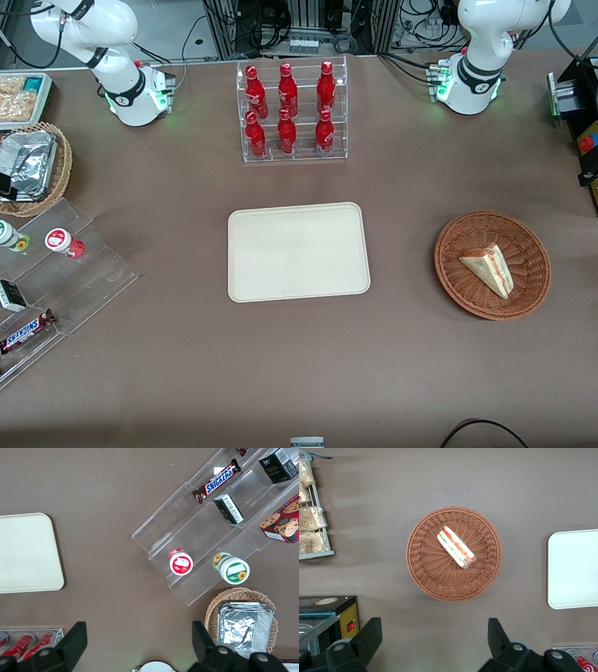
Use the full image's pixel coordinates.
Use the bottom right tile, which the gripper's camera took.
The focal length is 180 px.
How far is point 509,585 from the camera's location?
622 millimetres

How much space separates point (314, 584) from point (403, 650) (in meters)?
0.391

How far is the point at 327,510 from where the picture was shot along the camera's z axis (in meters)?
0.590

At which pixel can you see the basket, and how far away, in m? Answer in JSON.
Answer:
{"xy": [425, 574], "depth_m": 0.599}

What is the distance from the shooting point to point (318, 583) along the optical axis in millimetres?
627

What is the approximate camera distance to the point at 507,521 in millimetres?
590

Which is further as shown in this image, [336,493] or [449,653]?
[449,653]

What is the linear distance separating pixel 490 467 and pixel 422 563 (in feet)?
1.221

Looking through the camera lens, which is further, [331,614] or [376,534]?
[376,534]

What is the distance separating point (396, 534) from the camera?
599 mm

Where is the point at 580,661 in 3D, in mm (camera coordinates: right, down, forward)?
(444, 335, 612)

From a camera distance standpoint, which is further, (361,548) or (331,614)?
(361,548)

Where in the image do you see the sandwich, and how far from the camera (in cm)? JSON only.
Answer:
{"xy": [457, 546], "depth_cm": 50.5}

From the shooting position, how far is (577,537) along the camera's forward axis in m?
0.594

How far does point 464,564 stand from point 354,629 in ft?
1.454

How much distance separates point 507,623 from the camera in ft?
2.108

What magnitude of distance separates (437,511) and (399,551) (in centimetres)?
18.8

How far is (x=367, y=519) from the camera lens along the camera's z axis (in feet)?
1.947

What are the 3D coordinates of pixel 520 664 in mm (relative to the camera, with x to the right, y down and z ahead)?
(36, 51, 91)
